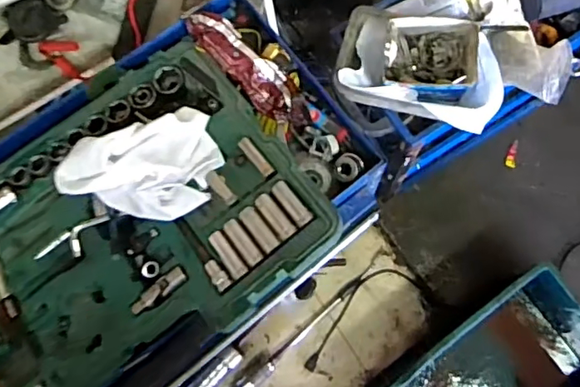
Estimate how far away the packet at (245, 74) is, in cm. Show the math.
Edges: (194, 13), (289, 120)
Physical size: about 20.6 cm
Size in pixels = sqrt((289 - 194)^2 + (120 - 13)^2) = 143 px
Focal length: about 540 px
Distance = focal length * physical size / size in pixels = 540 * 20.6 / 143 = 77.8 cm
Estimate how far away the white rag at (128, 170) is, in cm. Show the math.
Edges: (57, 192), (215, 142)
Physical size: about 20.5 cm
Size in pixels = sqrt((215 - 57)^2 + (192 - 142)^2) = 166 px
Distance = focal length * physical size / size in pixels = 540 * 20.5 / 166 = 66.7 cm
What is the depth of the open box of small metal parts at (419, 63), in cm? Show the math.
Edges: (341, 44), (504, 87)
Physical size: about 27.0 cm
Size in pixels = sqrt((504 - 341)^2 + (87 - 44)^2) = 169 px
Distance = focal length * physical size / size in pixels = 540 * 27.0 / 169 = 86.3 cm
